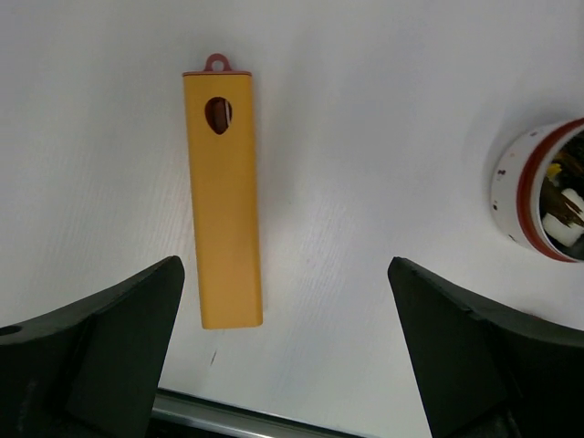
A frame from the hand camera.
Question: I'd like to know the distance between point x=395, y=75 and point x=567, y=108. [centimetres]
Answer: 15.8 cm

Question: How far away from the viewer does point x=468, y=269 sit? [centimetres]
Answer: 32.7 cm

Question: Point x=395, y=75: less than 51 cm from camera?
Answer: yes

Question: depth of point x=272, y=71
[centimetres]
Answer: 28.4 cm

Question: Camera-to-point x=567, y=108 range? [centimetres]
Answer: 30.8 cm

